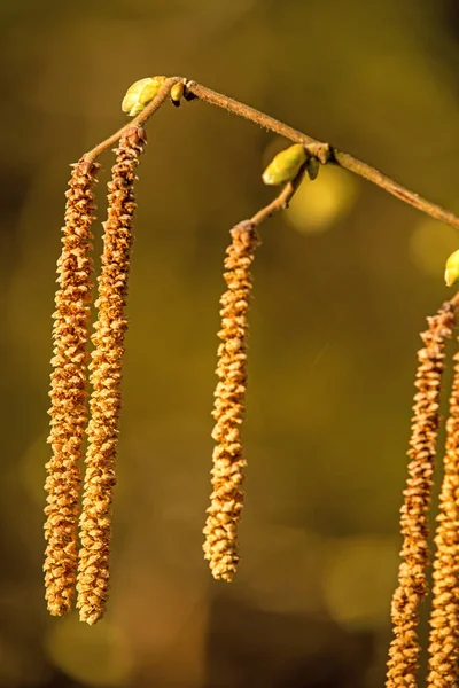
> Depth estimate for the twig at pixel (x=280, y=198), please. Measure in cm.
17.5 centimeters
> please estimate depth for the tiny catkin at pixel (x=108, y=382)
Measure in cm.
18.4 centimeters
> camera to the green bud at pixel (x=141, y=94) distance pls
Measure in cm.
19.4 centimeters
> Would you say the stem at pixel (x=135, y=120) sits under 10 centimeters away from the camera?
nope
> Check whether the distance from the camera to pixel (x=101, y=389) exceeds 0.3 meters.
nope
